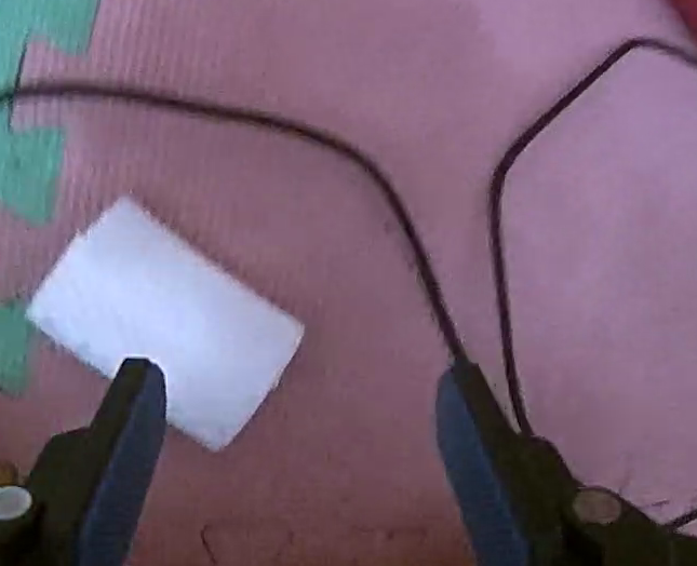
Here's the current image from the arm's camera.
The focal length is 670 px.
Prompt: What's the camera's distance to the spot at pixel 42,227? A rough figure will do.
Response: About 207 millimetres.

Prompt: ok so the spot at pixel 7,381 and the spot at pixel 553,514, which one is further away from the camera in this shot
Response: The spot at pixel 7,381 is deeper.

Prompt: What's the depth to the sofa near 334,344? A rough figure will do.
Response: I can't tell, because I don't see any sofa.

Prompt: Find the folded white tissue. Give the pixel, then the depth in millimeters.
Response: 168,332, 213 millimetres

